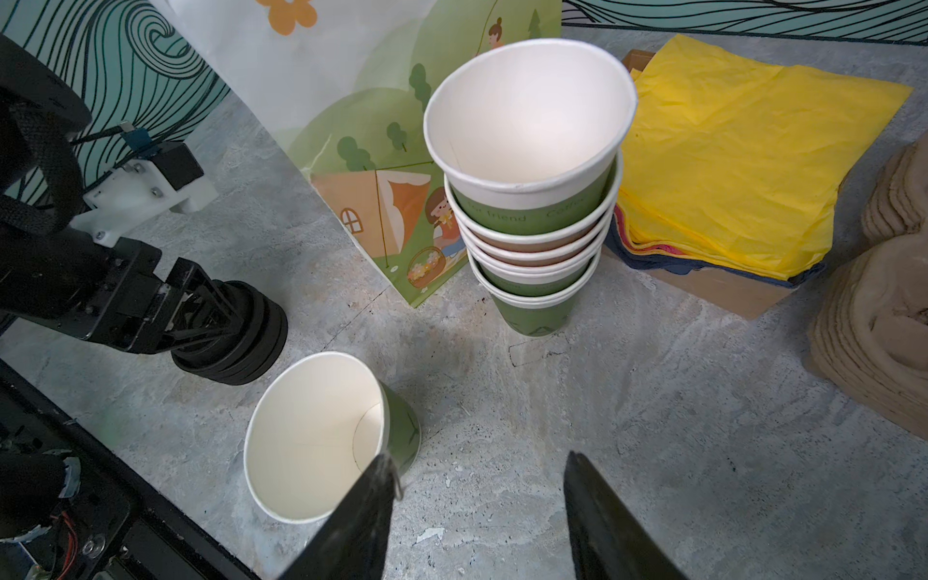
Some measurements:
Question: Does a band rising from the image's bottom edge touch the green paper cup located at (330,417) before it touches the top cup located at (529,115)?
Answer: Yes

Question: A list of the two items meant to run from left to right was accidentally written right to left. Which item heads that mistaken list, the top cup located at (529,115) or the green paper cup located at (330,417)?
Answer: The top cup

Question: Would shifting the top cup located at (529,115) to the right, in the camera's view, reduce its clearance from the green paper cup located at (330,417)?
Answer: No

